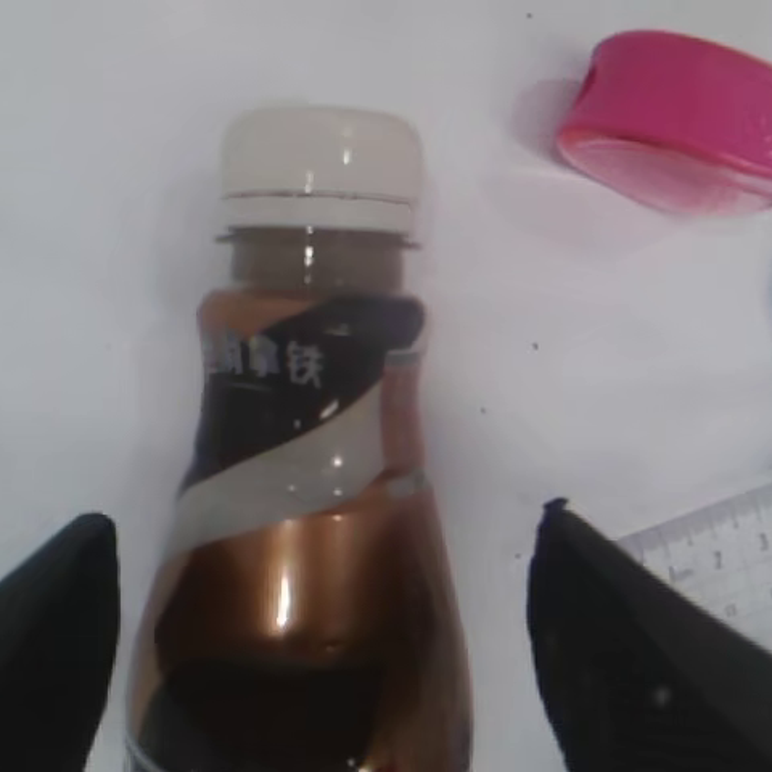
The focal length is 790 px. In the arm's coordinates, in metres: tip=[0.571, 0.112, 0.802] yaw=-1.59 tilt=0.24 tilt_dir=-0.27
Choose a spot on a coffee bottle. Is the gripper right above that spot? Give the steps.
Coffee bottle: at (299, 647)
Going straight down, the gripper lands at: (324, 568)
Error right in the picture ~ -0.004 m
Error up in the picture ~ -0.007 m
Picture right, in the arm's axes = (cos(yaw), sin(yaw)) = (cos(-1.59), sin(-1.59)) = (-0.019, -1.000)
Picture up, in the arm's axes = (-sin(yaw), cos(yaw)) = (1.000, -0.019)
Move = error right * picture right + error up * picture up = -0.004 * (-0.019, -1.000) + (-0.007) * (1.000, -0.019) = (-0.007, 0.004) m
Goal = tip + move = (0.571, 0.112) + (-0.007, 0.004) = (0.564, 0.116) m
Distance to move = sqrt((-0.007)**2 + 0.004**2) = 0.008 m
Lined up (within 0.02 m)? 0.008 < 0.02, so yes
